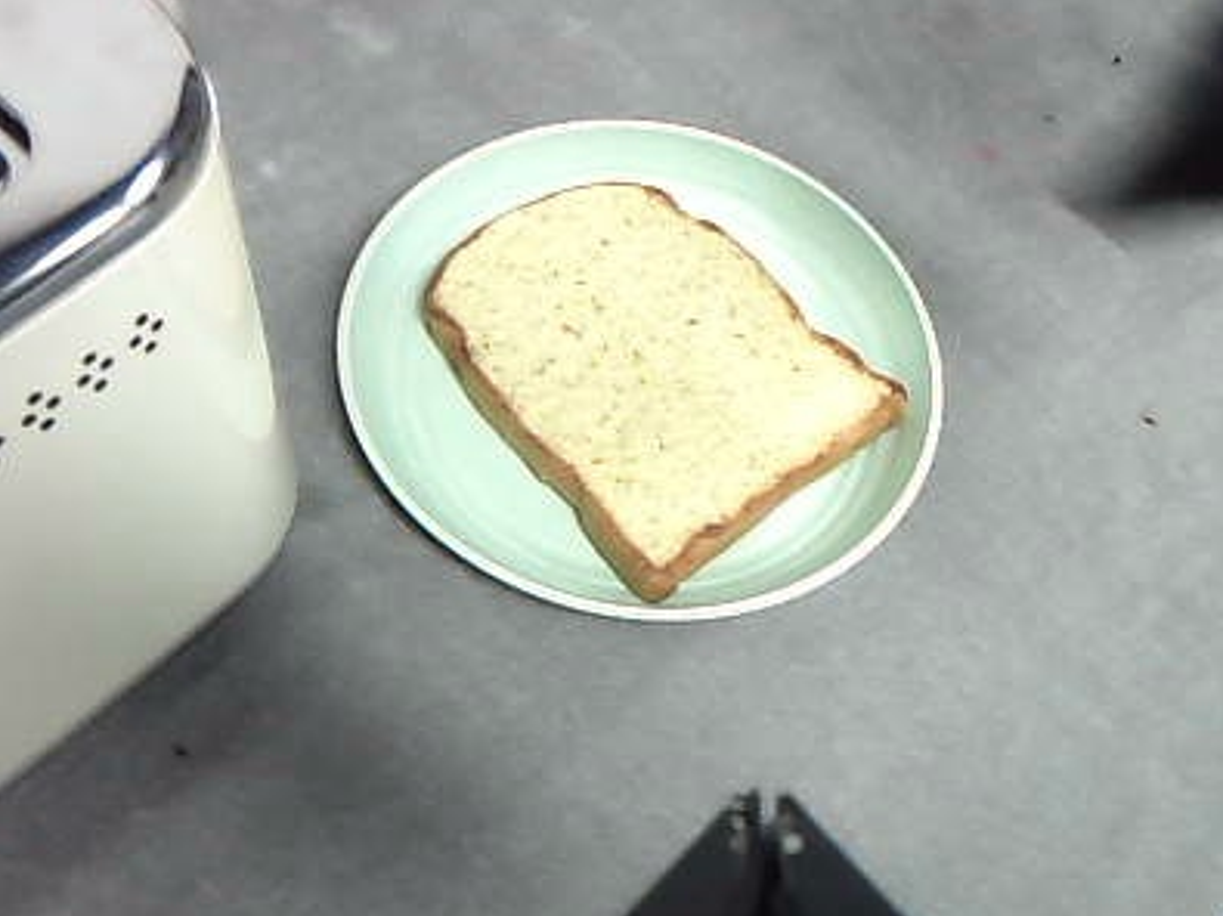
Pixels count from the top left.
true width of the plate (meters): 0.205
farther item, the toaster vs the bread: bread
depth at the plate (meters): 0.461
